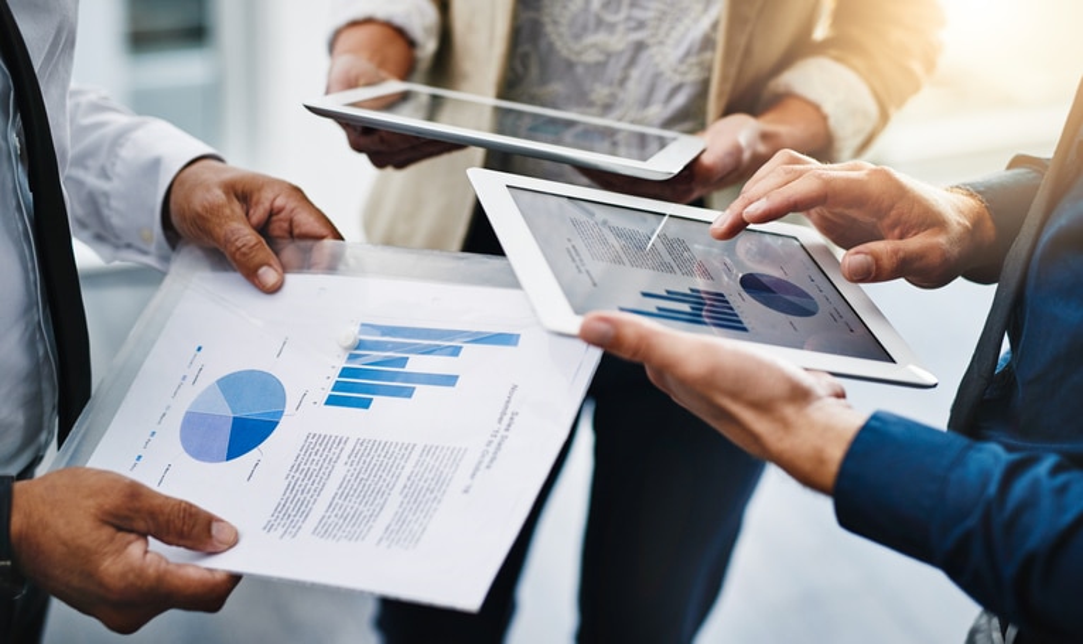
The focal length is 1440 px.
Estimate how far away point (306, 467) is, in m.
0.70
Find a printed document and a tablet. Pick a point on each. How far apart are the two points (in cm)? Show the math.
Printed document: at (355, 425), depth: about 72.0 cm
Tablet: at (689, 275), depth: about 73.6 cm
Difference in the image plane: about 18.4 cm
Depth difference = 73.6 - 72.0 = 1.6 cm
Distance = sqrt(difference in the image plane^2 + depth difference^2) = sqrt(18.4^2 + 1.6^2) = 18.5 cm
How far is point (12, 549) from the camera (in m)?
0.67
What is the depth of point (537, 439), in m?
0.70
